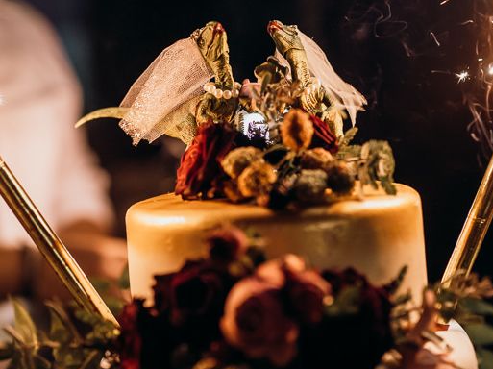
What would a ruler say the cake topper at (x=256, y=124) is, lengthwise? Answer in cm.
approx. 16.3 centimetres

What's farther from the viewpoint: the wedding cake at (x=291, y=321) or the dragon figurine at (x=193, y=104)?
the dragon figurine

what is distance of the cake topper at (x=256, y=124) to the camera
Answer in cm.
approx. 72.9 centimetres

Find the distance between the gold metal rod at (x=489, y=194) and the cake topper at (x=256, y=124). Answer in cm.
approx. 14.5 centimetres

